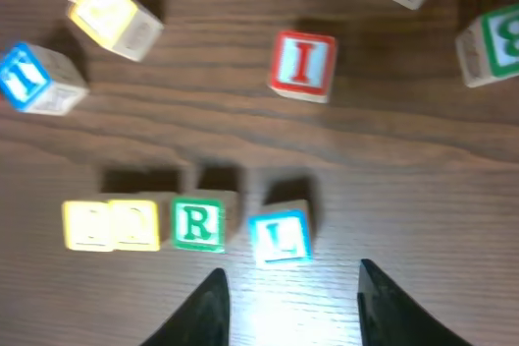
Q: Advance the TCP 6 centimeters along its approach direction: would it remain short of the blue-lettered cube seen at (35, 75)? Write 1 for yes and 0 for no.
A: 1
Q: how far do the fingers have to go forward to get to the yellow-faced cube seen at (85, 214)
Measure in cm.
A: ~9.0 centimeters
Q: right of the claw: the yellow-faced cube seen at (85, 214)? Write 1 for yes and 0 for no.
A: 0
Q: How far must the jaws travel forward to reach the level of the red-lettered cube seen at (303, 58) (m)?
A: ~0.099 meters
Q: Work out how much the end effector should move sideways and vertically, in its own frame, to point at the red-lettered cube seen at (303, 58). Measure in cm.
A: right: 0.9 centimeters / up: 5.8 centimeters
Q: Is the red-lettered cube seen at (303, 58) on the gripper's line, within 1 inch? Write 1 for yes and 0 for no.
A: 0
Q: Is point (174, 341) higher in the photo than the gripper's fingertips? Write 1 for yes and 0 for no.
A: 0
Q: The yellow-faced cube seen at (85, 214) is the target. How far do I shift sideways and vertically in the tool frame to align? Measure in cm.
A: left: 12.0 centimeters / down: 2.9 centimeters
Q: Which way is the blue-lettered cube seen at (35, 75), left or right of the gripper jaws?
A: left
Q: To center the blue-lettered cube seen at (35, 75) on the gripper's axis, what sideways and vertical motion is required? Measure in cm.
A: left: 14.6 centimeters / up: 4.8 centimeters
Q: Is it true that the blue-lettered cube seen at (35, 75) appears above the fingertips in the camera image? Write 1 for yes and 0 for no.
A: 1
